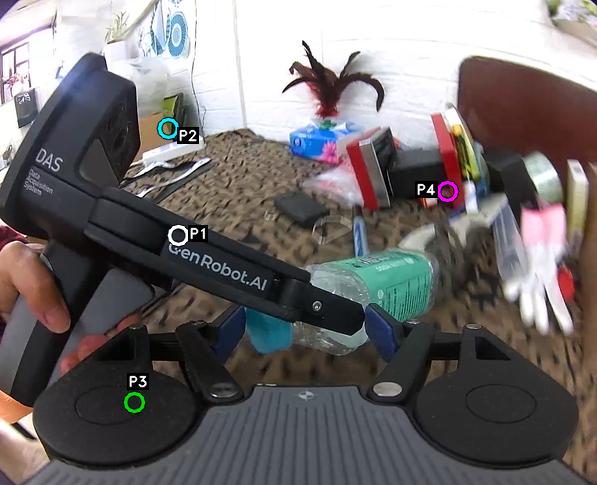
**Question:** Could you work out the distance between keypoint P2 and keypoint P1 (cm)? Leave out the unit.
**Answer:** 111.7

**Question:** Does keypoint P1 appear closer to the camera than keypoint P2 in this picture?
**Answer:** yes

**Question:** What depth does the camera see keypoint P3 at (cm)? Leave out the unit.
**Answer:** 4.5

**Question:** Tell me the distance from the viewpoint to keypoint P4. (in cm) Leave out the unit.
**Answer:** 36.3

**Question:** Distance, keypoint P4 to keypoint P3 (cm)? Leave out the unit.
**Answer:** 41.3

